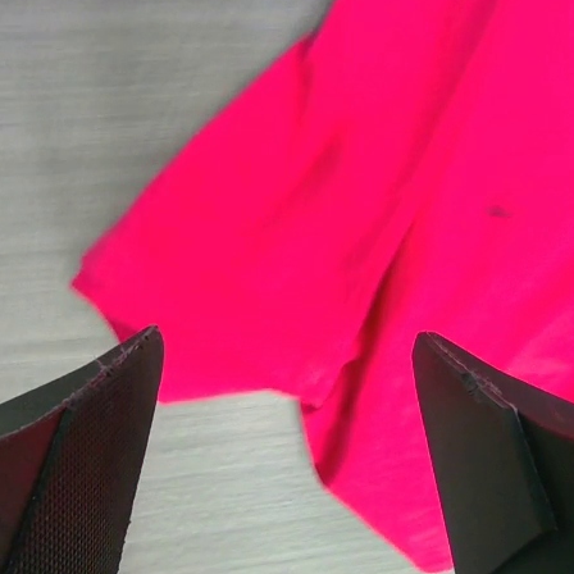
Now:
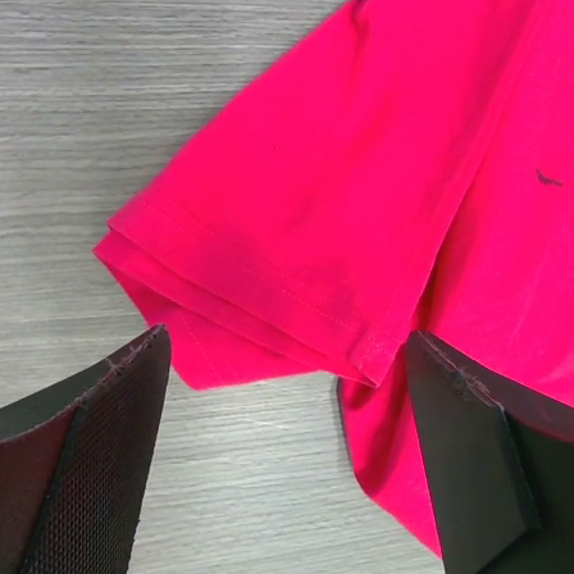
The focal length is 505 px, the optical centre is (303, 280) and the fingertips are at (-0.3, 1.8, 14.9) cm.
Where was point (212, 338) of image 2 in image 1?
[178, 358]
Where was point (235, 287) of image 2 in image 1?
[195, 315]
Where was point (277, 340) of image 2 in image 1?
[234, 360]
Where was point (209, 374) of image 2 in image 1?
[177, 389]
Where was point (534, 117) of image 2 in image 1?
[477, 156]
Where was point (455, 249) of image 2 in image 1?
[397, 279]
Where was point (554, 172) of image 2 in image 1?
[498, 205]
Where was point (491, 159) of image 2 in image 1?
[431, 201]
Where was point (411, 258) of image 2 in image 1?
[353, 291]
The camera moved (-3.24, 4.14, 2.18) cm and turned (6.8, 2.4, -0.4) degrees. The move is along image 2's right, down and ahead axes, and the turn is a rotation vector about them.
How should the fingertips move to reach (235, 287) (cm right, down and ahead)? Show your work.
Same point in image 1: (195, 315)
Lens distortion: small
Without the rotation = (195, 315) rotated by (-6.8, -2.4, 0.4) degrees = (170, 376)
Disparity in y = 376 - 287 = 89 px
Pixels from centre = 376 - 280 = 96 px
Depth = (focal length * move down - pixels from centre * move ahead) / disparity = (505 * 4.14 - 96 * 2.18) / 89 = (2090.7 - 209.28) / 89 = 1881.42 / 89 = 21.1 cm
Right of the camera = (x - centre x) * depth / focal length = (235 - 303) * 21.1 / 505 = -2.8 cm
Down from the camera = (y - centre y) * depth / focal length = (287 - 280) * 21.1 / 505 = 0.3 cm
From the fingertips = (right, down, depth) - fingertips = (-2.8, 0.3, 21.1) - (-0.3, 1.8, 14.9) = (-2.5, -1.5, 6.2) cm
Between the fingers? no
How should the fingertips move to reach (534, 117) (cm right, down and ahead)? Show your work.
Same point in image 1: (477, 156)
Lens distortion: small
Without the rotation = (477, 156) rotated by (-6.8, -2.4, 0.4) degrees = (451, 220)
Disparity in y = 220 - 117 = 103 px
Pixels from centre = 220 - 280 = -60 px
Depth = (focal length * move down - pixels from centre * move ahead) / disparity = (505 * 4.14 - (-60) * 2.18) / 103 = (2090.7 - (-130.8)) / 103 = 2221.5 / 103 = 21.6 cm
Right of the camera ~ 10.0 cm
Down from the camera ~ -7.1 cm
From the fingertips = (right, down, depth) - fingertips = (10.0, -7.1, 21.6) - (-0.3, 1.8, 14.9) = (10.3, -8.9, 6.7) cm
Between the fingers? no
